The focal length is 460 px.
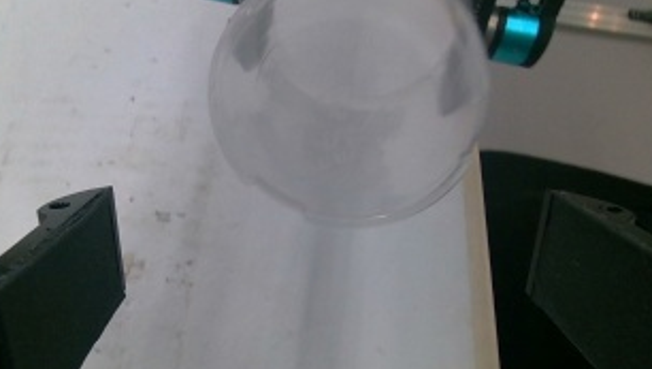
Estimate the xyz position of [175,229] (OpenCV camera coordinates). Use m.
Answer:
(-0.080, 0.024, 0.239)

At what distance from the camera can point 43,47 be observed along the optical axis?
0.290m

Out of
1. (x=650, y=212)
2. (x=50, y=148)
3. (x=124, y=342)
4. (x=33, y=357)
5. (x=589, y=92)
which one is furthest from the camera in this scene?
(x=589, y=92)

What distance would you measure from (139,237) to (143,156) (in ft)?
0.165

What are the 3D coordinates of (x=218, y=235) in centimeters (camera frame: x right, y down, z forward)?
(-5.7, 2.7, 24.0)

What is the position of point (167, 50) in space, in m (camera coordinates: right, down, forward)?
(-0.104, -0.088, 0.298)

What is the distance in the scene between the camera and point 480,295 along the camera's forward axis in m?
0.239

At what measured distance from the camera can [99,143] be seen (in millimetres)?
259

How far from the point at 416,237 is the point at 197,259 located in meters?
0.116

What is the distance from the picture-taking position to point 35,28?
297 millimetres

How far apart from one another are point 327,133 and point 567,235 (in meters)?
0.053

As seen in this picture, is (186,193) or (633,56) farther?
(633,56)

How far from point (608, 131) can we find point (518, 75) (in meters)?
0.192

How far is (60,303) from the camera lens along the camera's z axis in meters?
0.076

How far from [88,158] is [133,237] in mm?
58

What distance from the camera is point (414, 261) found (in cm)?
24.4

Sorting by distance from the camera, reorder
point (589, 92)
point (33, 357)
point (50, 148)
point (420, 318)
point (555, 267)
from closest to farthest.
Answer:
point (33, 357) < point (555, 267) < point (420, 318) < point (50, 148) < point (589, 92)

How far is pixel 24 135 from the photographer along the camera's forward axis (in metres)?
0.257

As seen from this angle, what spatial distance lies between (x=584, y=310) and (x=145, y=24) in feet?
1.004

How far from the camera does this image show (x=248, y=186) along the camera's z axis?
0.256 m

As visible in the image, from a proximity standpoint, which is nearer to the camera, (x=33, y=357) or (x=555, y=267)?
(x=33, y=357)

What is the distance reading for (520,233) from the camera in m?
0.390

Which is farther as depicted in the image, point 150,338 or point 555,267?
point 150,338
